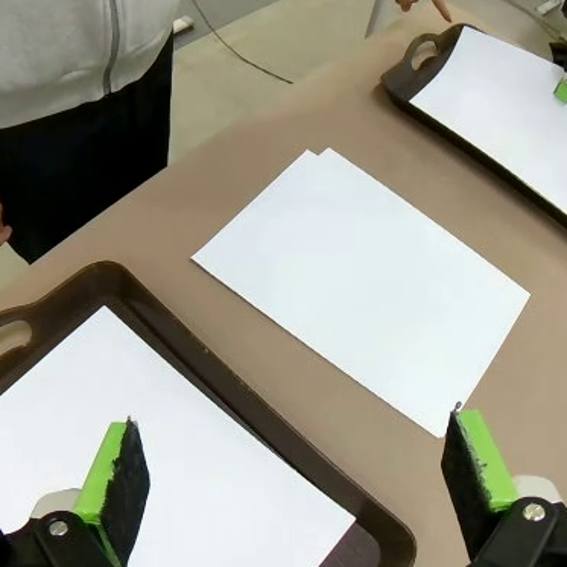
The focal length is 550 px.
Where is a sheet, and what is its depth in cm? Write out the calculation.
Location: (397, 303)
Edge pixels: (256, 199), (485, 368)
Size in pixels = √((485 − 256)² + (368 − 199)²) = 285 px
Real size ≈ 30.1 cm
Distance from the camera = focal length × real size / size in pixels = 550 × 30.1 / 285 = 58.1 cm
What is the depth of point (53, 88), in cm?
56.8
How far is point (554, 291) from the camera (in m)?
0.592
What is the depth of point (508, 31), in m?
2.649
